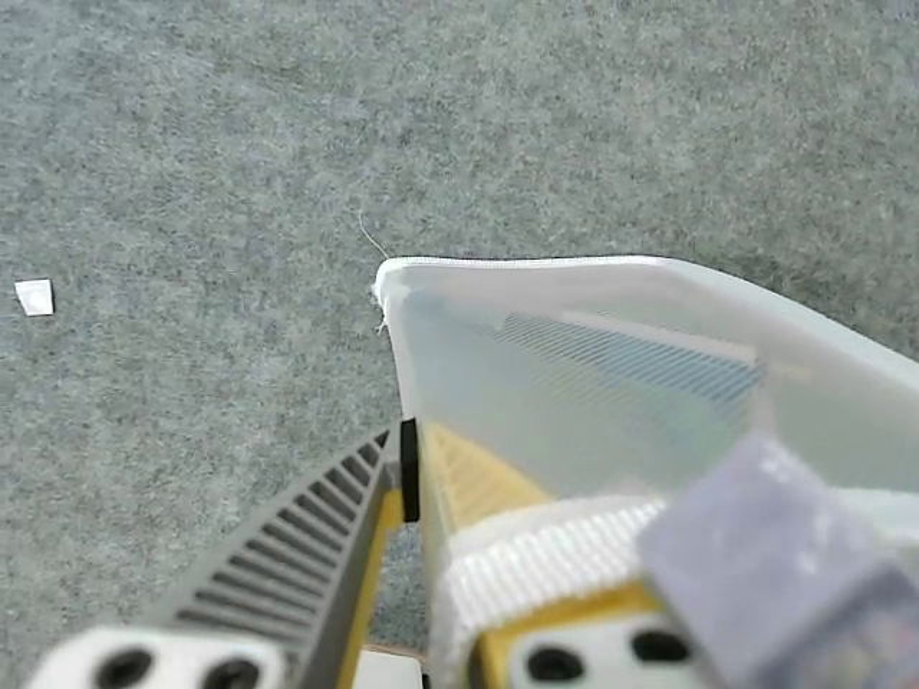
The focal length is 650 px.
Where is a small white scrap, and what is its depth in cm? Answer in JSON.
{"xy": [32, 297], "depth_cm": 26.4}
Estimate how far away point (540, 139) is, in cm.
28.7
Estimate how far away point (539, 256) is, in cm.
28.6
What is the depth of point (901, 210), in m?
0.303
